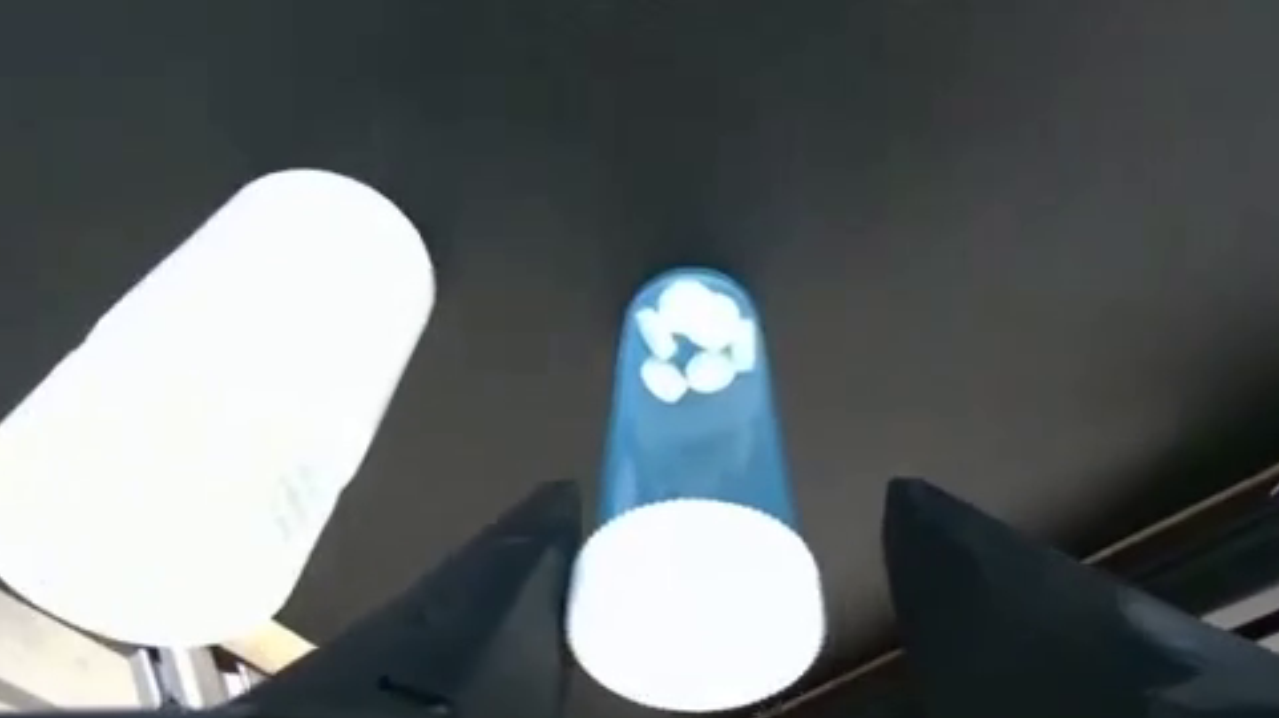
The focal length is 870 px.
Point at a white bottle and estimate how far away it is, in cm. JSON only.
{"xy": [176, 453], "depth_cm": 8.2}
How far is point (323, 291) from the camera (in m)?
0.102
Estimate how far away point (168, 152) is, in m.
0.123
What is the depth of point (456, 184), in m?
0.124
